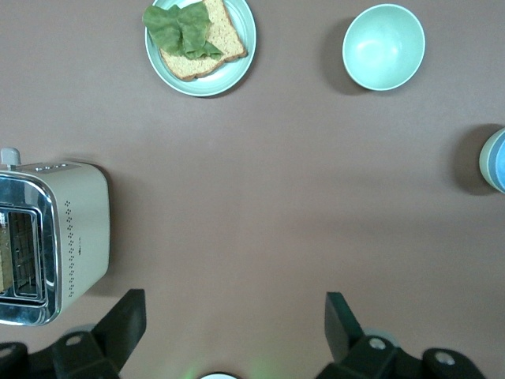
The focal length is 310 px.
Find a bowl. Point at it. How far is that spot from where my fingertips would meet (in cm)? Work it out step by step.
Where the fingertips would meet: at (235, 308), depth ≈ 16.4 cm
Bowl: at (384, 43), depth ≈ 54.3 cm
Ahead = object depth - fingertip depth = 54.3 - 16.4 = 37.9 cm
Right of the fingertips ≈ 24.2 cm
Down from the fingertips ≈ -33.0 cm
Total distance = √(ahead² + right² + down²) = √(37.9² + 24.2² + (-33.0)²) = 55.8 cm
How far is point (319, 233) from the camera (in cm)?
62.3
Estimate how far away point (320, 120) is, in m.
0.582
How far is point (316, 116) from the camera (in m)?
0.581
